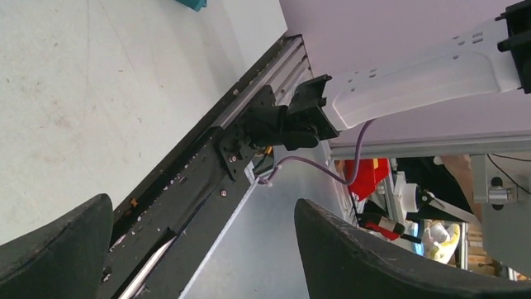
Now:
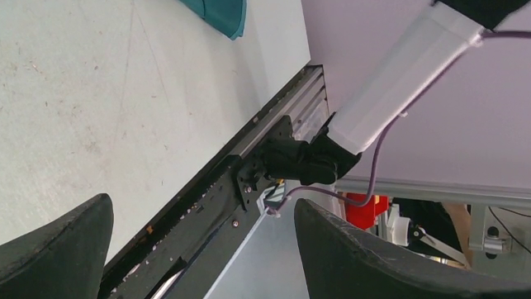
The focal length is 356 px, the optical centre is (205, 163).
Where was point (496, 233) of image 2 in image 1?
[500, 183]
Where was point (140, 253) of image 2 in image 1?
[125, 225]
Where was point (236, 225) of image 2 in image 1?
[225, 194]
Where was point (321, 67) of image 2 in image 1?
[300, 36]
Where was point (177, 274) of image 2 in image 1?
[166, 244]
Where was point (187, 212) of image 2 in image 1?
[170, 183]
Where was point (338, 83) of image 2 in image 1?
[319, 51]
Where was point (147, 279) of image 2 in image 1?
[135, 250]
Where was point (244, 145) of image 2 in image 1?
[224, 117]
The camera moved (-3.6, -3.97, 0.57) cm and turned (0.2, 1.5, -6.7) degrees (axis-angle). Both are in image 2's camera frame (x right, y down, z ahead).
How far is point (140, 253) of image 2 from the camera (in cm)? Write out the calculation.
In image 1: (125, 225)
Lens distortion: small
Corrected for the turn = (125, 225) rotated by (-0.2, -1.5, 6.7) degrees = (108, 216)
Disparity in y = 216 − 253 = -37 px
Pixels from centre = 216 − 163 = 53 px
Depth = (focal length × move down − pixels from centre × move ahead) / disparity = (356 × (-3.97) − 53 × 0.57) / (-37) = (-1413.32 − 30.21) / (-37) = -1443.53 / (-37) = 39.0 cm
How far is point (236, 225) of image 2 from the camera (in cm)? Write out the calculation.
In image 1: (225, 194)
Lens distortion: small
Corrected for the turn = (225, 194) rotated by (-0.2, -1.5, 6.7) degrees = (212, 197)
Disparity in y = 197 − 225 = -28 px
Pixels from centre = 197 − 163 = 34 px
Depth = (focal length × move down − pixels from centre × move ahead) / disparity = (356 × (-3.97) − 34 × 0.57) / (-28) = (-1413.32 − 19.38) / (-28) = -1432.7 / (-28) = 51.2 cm
